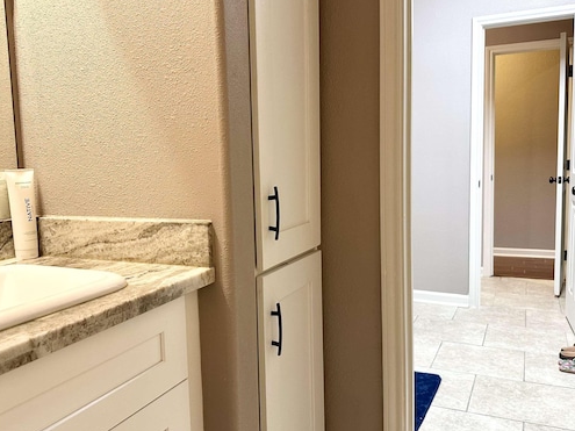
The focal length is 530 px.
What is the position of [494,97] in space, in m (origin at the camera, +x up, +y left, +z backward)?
(1.17, -2.04, -5.29)

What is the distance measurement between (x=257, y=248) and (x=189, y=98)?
386mm

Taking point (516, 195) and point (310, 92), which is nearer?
point (310, 92)

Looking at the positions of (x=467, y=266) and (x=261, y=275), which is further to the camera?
(x=467, y=266)

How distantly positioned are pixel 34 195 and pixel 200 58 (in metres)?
0.57

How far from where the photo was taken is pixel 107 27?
1196 mm

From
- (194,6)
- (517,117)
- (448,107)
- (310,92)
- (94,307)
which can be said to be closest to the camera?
(94,307)

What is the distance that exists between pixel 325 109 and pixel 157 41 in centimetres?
62

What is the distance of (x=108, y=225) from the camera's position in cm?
125

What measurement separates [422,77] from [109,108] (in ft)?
10.3

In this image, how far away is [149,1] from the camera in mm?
1149

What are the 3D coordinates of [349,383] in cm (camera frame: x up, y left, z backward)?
(-54, -20, -169)

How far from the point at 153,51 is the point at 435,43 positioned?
124 inches

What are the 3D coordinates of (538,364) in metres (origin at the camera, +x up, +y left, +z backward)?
(-0.79, -1.34, -2.88)

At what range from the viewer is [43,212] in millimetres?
1342

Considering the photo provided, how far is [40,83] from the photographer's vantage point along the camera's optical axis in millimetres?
1301

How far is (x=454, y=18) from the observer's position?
377cm

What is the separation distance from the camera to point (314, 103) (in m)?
1.57

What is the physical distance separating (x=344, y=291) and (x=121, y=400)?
88cm

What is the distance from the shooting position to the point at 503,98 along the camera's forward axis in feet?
19.2

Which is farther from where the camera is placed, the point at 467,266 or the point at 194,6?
the point at 467,266

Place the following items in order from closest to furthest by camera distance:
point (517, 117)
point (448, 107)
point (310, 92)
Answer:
point (310, 92), point (448, 107), point (517, 117)

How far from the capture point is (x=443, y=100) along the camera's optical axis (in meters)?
3.86
